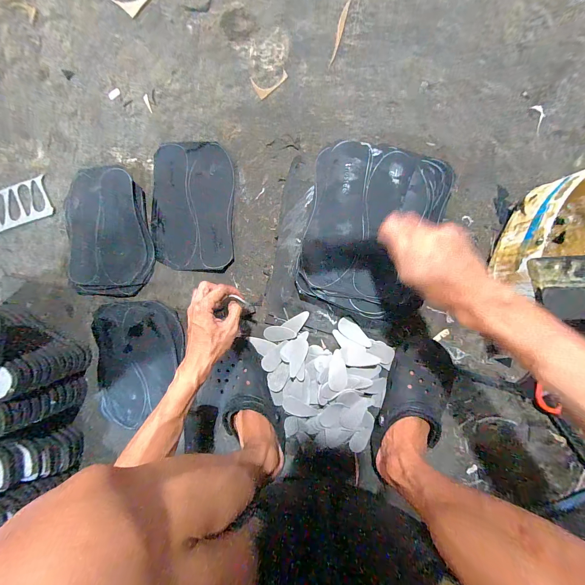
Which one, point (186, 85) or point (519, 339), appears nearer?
point (519, 339)

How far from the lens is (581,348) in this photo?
0.823ft

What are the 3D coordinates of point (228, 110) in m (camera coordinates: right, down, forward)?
(-0.133, -0.377, 0.554)

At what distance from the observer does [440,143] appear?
49.4 cm

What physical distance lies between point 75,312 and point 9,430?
232 millimetres

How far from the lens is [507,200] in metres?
0.483

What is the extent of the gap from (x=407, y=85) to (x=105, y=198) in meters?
0.645

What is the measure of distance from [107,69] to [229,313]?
61.3cm

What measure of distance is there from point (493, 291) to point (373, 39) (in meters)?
0.529

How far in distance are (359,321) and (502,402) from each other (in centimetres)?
29.7

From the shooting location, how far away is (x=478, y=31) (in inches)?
18.78

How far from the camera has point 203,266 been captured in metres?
0.571

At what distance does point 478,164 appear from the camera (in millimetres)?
487

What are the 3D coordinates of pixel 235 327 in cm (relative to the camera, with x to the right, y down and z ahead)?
(-9.2, 5.6, 43.1)

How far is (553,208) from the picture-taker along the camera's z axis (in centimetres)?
36.8

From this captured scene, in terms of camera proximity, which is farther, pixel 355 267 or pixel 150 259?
pixel 150 259

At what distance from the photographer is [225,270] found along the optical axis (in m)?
0.565

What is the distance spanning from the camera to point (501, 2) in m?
0.469

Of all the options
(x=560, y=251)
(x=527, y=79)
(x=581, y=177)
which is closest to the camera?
(x=581, y=177)

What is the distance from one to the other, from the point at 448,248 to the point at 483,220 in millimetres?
271

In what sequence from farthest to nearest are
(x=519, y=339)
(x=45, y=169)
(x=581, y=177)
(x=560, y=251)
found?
(x=45, y=169) > (x=560, y=251) > (x=581, y=177) > (x=519, y=339)

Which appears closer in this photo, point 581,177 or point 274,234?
point 581,177

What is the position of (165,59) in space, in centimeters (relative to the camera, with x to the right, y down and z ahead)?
(-26.6, -48.8, 56.1)
